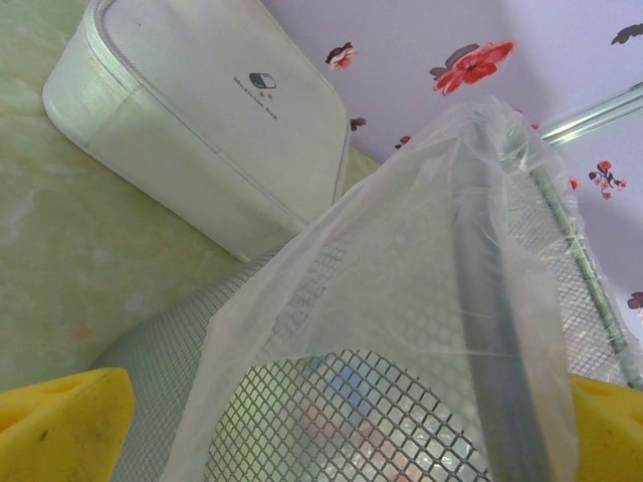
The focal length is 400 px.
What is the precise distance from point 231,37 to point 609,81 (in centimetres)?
64.3

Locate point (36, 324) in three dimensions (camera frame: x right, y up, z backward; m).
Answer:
(-0.184, -0.054, -0.253)

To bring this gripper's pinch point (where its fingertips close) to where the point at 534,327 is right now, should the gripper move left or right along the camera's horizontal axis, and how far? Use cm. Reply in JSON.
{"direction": "right", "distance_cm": 3.8}

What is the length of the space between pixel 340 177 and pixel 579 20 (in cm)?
41.4

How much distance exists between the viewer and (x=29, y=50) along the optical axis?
0.307m

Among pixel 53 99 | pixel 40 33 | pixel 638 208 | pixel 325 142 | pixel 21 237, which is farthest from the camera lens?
pixel 638 208

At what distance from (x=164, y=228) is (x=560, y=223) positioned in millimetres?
305

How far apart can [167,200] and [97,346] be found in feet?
0.427

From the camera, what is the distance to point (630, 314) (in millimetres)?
646

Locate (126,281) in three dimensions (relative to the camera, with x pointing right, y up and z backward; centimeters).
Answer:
(-15.3, -3.2, -30.7)

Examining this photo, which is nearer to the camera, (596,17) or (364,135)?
(596,17)

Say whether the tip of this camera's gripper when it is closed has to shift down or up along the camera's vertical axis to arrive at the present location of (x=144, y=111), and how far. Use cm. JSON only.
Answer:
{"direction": "up", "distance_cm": 12.0}

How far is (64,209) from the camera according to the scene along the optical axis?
28.9cm

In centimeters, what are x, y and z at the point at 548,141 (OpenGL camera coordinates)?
(44.4, 19.5, -76.8)

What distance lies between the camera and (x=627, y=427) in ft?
0.213

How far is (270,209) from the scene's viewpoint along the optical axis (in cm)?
33.4

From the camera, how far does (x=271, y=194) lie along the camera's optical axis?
0.335 m

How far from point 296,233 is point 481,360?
0.295 m

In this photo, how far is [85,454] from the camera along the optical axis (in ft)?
0.264

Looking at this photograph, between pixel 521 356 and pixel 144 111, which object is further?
pixel 144 111

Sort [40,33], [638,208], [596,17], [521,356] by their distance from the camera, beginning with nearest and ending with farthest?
[521,356] < [40,33] < [596,17] < [638,208]

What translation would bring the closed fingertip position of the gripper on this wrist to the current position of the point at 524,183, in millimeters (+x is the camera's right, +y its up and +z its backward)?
(111, 61, -121)

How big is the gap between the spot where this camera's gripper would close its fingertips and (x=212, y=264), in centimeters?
29.9

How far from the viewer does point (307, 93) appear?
437 millimetres

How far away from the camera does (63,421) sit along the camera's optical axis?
0.074 metres

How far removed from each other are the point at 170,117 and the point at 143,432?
0.204m

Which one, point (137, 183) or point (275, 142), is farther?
point (275, 142)
